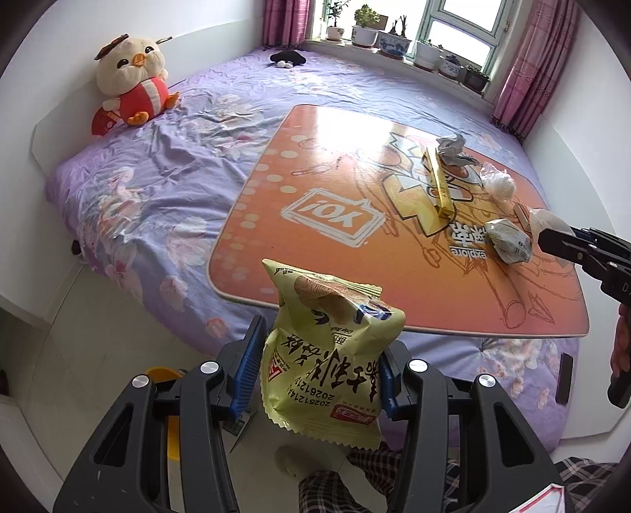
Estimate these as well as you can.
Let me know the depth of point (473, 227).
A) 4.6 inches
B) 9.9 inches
B)

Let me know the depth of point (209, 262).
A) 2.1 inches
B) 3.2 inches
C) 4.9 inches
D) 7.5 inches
D)

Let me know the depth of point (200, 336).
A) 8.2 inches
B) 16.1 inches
B)

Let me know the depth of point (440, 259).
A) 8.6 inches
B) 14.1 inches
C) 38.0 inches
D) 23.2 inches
A)

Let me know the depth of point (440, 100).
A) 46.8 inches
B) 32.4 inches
A)

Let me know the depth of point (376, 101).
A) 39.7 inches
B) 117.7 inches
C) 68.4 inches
A)

